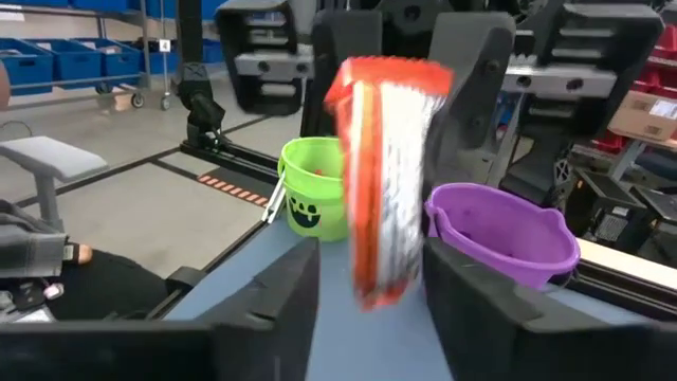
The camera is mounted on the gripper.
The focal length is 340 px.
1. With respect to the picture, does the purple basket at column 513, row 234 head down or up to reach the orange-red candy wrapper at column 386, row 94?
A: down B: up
B
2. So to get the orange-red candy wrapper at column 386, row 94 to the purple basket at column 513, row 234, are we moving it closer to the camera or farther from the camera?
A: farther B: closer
A
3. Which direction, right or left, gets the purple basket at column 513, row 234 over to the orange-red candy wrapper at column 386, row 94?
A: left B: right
A
